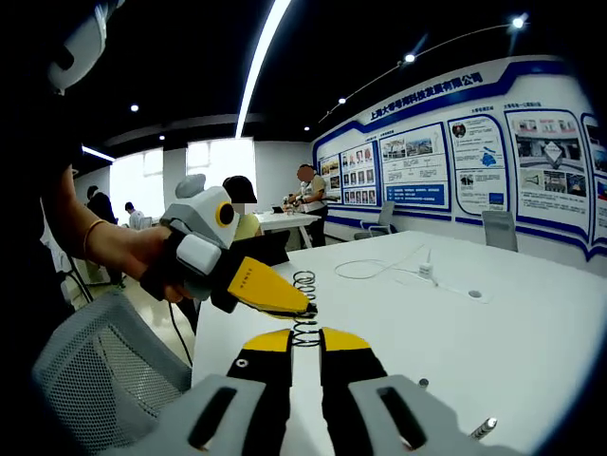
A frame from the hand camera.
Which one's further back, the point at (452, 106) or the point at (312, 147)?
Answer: the point at (312, 147)
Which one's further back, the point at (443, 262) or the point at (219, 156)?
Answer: the point at (219, 156)
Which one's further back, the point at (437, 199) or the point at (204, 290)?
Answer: the point at (437, 199)
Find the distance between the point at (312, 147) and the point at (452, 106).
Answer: 13.1 ft
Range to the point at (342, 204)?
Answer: 13.3 ft
